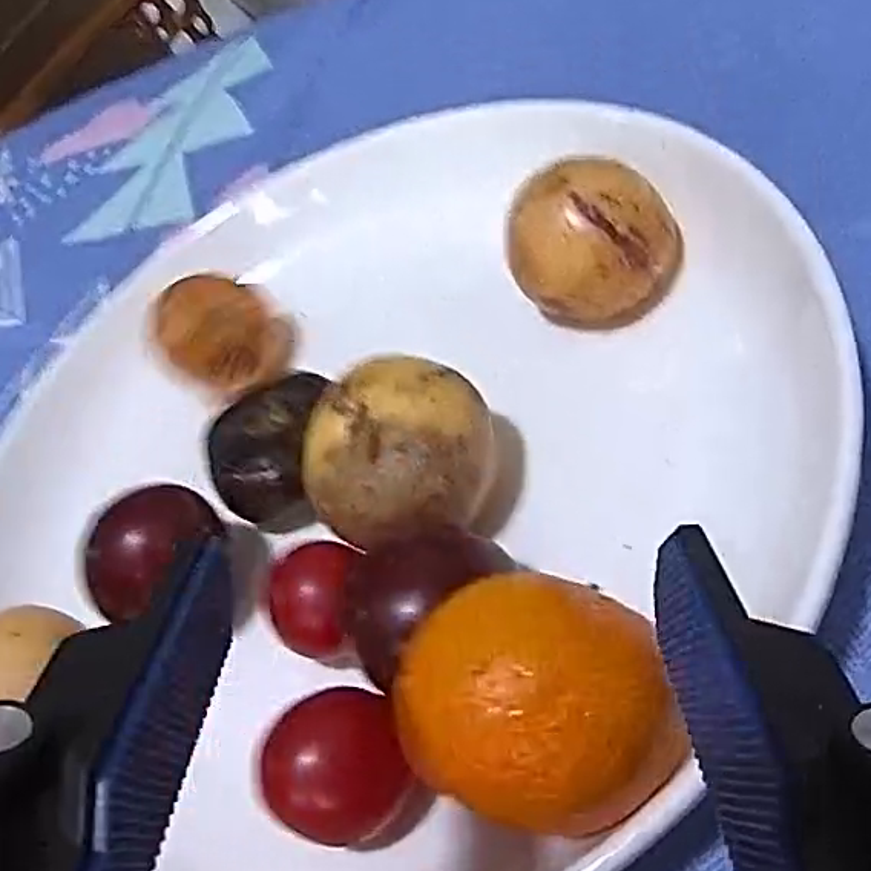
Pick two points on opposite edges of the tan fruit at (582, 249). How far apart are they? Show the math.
True span ≈ 4.3 cm
Endpoints: (521, 291), (661, 197)
Apparent span = sqrt((661 - 521)^2 + (291 - 197)^2) = 169 px
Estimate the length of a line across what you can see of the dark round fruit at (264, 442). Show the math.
True span ≈ 3.9 cm
Endpoints: (253, 524), (273, 382)
Apparent span = sqrt((273 - 253)^2 + (524 - 382)^2) = 143 px
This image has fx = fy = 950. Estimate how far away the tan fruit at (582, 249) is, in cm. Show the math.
Depth = focal length * true span / apparent span = 950 * 4.3 / 169 = 24.2 cm
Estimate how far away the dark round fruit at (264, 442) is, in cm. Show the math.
Depth = focal length * true span / apparent span = 950 * 3.9 / 143 = 25.9 cm
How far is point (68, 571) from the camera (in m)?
0.265
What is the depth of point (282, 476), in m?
0.236
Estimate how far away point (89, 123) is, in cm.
52.9
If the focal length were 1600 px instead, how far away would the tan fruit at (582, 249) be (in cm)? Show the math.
Depth = focal length * true span / apparent span = 1600 * 4.3 / 169 = 40.7 cm
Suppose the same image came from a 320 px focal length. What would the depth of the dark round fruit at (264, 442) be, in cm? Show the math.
Depth = focal length * true span / apparent span = 320 * 3.9 / 143 = 8.7 cm
